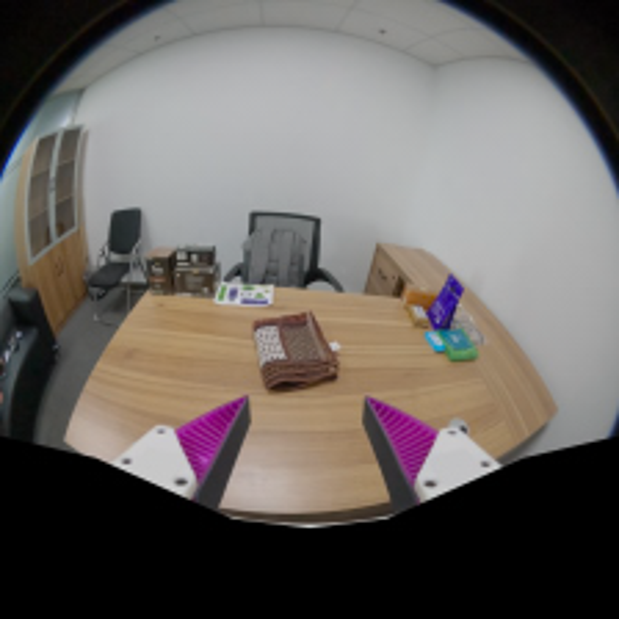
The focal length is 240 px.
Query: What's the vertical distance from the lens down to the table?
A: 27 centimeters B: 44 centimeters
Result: B: 44 centimeters
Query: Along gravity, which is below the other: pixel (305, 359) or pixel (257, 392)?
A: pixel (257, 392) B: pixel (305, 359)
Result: A: pixel (257, 392)
